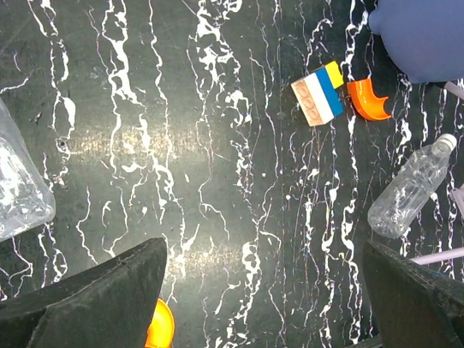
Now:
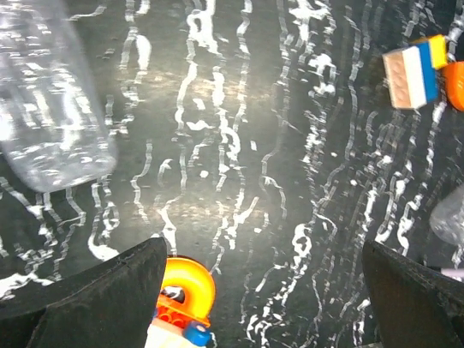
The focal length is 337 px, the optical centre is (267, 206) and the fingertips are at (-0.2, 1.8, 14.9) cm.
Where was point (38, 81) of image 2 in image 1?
out of view
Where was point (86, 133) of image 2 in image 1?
[22, 187]
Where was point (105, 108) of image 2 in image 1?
[43, 164]
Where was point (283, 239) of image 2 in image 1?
[232, 259]
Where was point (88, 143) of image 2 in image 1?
[25, 196]
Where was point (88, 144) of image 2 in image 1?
[26, 196]
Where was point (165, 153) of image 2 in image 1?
[105, 197]
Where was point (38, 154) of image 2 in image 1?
out of view
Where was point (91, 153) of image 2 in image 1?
[29, 204]
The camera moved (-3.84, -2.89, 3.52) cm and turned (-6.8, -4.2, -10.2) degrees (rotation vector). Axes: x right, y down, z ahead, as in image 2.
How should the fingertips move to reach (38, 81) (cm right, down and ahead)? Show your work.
Match in image 1: out of view, so can't triangulate
Estimated depth ≈ 23.1 cm
Right of the camera ≈ -16.0 cm
Down from the camera ≈ -8.7 cm
Offset = (right, down, depth) − fingertips = (-16.0, -8.7, 23.1) − (-0.2, 1.8, 14.9) = (-15.8, -10.5, 8.2) cm
Between the fingers? no
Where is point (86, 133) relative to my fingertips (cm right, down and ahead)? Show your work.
Match in image 1: (22, 187)
Lens distortion: small
Corrected for the turn = (22, 187) rotated by (6.8, 4.2, 10.2) degrees = (64, 108)
Shift in y = 108 − 133 = -25 px
Pixels from centre = 108 − 206 = -98 px
Depth = (focal length × move down − pixels from centre × move ahead) / shift = (337 × (-2.89) − (-98) × 3.52) / (-25) = (-973.93 − (-344.96)) / (-25) = -628.97 / (-25) = 25.2 cm
Right of the camera ≈ -13.7 cm
Down from the camera ≈ -5.6 cm
Offset = (right, down, depth) − fingertips = (-13.7, -5.6, 25.2) − (-0.2, 1.8, 14.9) = (-13.5, -7.4, 10.3) cm
Between the fingers? no
